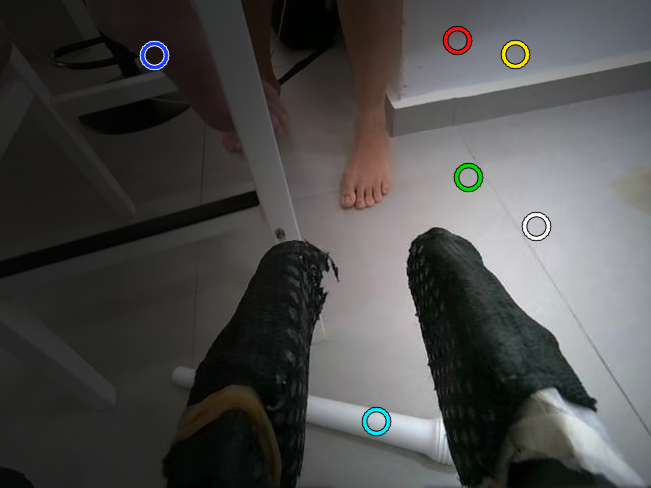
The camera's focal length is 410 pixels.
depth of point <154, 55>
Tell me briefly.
Approximately 40.1 cm.
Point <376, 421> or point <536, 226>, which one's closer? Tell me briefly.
Point <376, 421> is nearer.
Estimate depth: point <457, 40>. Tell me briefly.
Estimated at 84.8 cm.
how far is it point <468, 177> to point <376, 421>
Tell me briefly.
Straight line: 54.2 cm.
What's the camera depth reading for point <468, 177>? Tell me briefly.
Roughly 85.8 cm from the viewpoint.
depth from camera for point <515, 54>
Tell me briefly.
Point <515, 54> sits about 88.5 cm away.
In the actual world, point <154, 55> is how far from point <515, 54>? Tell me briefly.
Roughly 78.6 cm in a straight line.
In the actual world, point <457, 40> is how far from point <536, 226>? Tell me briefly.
About 41.5 cm.
